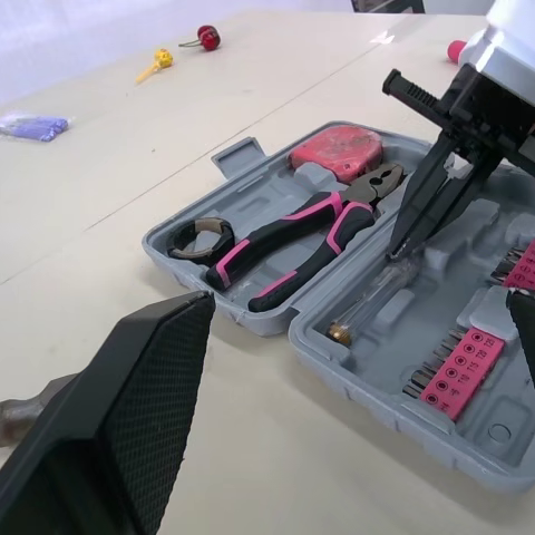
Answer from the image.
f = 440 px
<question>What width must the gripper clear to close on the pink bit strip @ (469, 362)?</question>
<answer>17 millimetres</answer>
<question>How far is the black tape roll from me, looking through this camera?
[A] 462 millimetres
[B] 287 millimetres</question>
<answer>B</answer>
